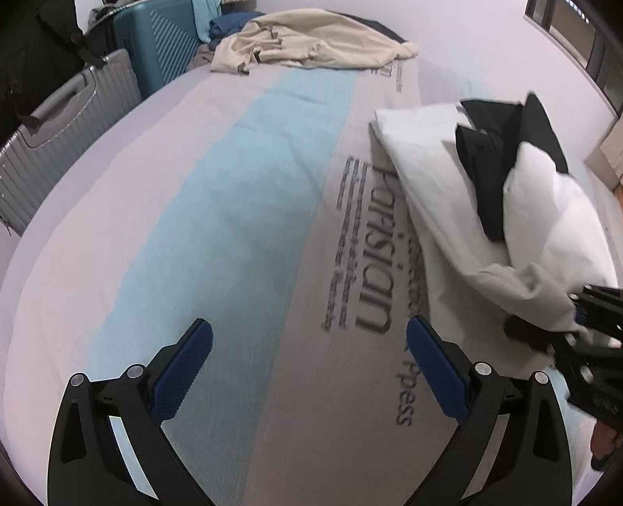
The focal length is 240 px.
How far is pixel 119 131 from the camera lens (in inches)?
11.32

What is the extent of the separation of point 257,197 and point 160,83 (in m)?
0.550

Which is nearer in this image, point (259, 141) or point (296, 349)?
point (296, 349)

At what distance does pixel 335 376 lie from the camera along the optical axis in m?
0.148

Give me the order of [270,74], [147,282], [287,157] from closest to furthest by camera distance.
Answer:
[147,282]
[287,157]
[270,74]

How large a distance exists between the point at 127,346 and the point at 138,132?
327mm

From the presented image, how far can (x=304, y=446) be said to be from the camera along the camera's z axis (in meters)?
0.121

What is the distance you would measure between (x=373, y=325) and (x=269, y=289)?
8.1cm

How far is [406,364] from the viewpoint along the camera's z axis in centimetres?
15.3

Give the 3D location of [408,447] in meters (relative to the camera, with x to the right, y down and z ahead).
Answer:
(0.069, 0.136, 0.120)

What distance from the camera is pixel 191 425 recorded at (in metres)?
0.119

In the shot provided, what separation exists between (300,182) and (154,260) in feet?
0.519

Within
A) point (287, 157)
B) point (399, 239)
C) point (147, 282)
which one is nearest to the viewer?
point (147, 282)

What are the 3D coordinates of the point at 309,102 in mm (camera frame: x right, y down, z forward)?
(-2, -238, 334)

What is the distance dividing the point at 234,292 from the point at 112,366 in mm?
121

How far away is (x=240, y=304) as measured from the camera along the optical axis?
16.9 cm

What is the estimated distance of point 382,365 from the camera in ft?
0.503

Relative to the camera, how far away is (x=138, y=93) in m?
0.387

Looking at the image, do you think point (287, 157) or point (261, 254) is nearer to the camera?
point (261, 254)

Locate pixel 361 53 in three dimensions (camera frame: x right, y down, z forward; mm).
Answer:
(127, -498, 448)

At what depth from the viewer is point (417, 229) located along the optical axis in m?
0.205

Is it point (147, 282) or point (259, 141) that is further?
point (259, 141)

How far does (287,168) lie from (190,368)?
0.218 meters
